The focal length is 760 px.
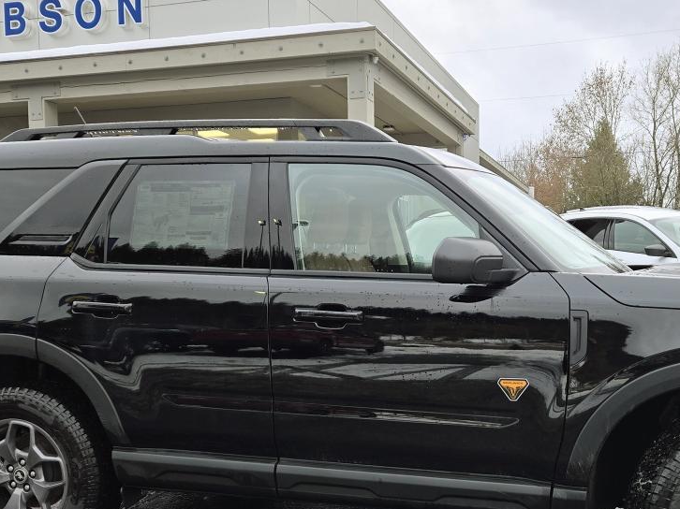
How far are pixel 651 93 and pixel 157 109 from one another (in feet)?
93.4

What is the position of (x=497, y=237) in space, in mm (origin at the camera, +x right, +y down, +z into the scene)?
(629, -69, 2973)

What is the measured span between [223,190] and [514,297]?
1391 mm

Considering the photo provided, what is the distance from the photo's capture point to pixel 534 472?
2755 millimetres

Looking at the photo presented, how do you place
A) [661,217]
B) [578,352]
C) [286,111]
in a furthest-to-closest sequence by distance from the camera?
1. [286,111]
2. [661,217]
3. [578,352]

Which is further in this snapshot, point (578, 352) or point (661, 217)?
point (661, 217)

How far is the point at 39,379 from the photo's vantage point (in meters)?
3.70

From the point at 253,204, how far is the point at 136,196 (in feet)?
1.93

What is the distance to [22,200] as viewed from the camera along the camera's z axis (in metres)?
3.81

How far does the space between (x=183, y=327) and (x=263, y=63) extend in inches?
401

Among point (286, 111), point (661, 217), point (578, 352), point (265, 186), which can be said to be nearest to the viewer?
point (578, 352)

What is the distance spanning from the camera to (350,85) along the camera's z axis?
11994 millimetres

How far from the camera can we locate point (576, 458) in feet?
8.83

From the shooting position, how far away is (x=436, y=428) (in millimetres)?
2860

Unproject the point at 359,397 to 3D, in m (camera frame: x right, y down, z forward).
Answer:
(0.08, 0.57, 2.97)

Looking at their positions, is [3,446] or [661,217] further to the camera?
[661,217]

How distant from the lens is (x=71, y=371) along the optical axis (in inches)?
136

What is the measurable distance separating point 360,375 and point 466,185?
35.2 inches

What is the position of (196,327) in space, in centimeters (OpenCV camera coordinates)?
(-60, 31, 326)

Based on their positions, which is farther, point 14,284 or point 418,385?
point 14,284

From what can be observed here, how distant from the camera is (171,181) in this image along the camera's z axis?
3.54 metres

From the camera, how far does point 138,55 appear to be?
1328 centimetres

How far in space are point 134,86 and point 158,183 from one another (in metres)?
10.6
